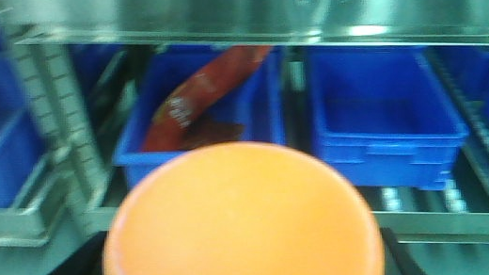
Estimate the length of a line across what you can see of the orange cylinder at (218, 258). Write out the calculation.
True size: about 4.9 cm
Edge pixels: (102, 258), (384, 258)
Size in the image = 384 - 102 = 282 px
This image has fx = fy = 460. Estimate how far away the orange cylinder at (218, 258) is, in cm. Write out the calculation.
Distance from the camera = focal length * true size / size in the image = 460 * 4.9 / 282 = 8.0 cm
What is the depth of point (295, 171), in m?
0.094
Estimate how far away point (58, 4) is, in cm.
70.2
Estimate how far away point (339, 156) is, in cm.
106.4
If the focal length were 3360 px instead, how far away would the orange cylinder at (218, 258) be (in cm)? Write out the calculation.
Distance from the camera = focal length * true size / size in the image = 3360 * 4.9 / 282 = 58.4 cm
